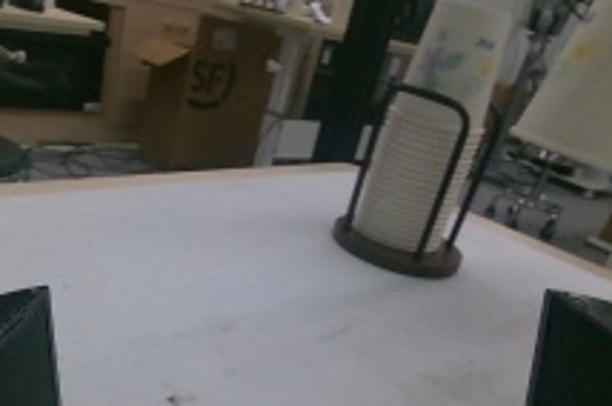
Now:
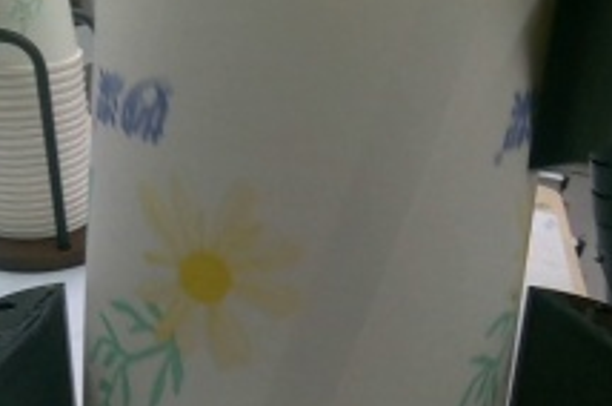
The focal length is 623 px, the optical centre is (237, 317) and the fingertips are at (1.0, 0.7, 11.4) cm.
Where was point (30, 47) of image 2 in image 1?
[465, 115]
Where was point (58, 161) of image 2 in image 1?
[443, 199]
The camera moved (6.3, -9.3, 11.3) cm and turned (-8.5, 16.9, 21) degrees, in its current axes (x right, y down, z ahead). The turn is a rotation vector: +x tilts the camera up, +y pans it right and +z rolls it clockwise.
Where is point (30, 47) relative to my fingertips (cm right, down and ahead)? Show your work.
Match in image 1: (465, 115)
Lens distortion: small
Corrected for the turn = (465, 115) rotated by (8.5, -16.9, -21) degrees = (179, -18)
Shift in x = 179 − 30 = 149 px
Pixels from centre = 179 − 237 = -58 px
Depth = (focal length × move right − pixels from centre × move ahead) / shift = (623 × 6.3 − (-58) × 11.3) / 149 = (3924.9 − (-655.4)) / 149 = 4580.3 / 149 = 30.7 cm
Right of the camera = (x − centre x) × depth / focal length = (30 − 237) × 30.7 / 623 = -10.2 cm
Down from the camera = (y − centre y) × depth / focal length = (47 − 317) × 30.7 / 623 = -13.3 cm
Offset = (right, down, depth) − fingertips = (-10.2, -13.3, 30.7) − (1.0, 0.7, 11.4) = (-11.2, -14.0, 19.3) cm
Is that point where the fingertips would close? no
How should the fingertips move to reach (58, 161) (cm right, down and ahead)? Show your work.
Match in image 1: (443, 199)
Lens distortion: small
Corrected for the turn = (443, 199) rotated by (8.5, -16.9, -21) degrees = (188, 74)
Shift in x = 188 − 58 = 130 px
Pixels from centre = 188 − 237 = -49 px
Depth = (focal length × move right − pixels from centre × move ahead) / shift = (623 × 6.3 − (-49) × 11.3) / 130 = (3924.9 − (-553.7)) / 130 = 4478.6 / 130 = 34.5 cm
Right of the camera = (x − centre x) × depth / focal length = (58 − 237) × 34.5 / 623 = -9.9 cm
Down from the camera = (y − centre y) × depth / focal length = (161 − 317) × 34.5 / 623 = -8.6 cm
Offset = (right, down, depth) − fingertips = (-9.9, -8.6, 34.5) − (1.0, 0.7, 11.4) = (-10.9, -9.3, 23.1) cm
Is that point where the fingertips would close? no
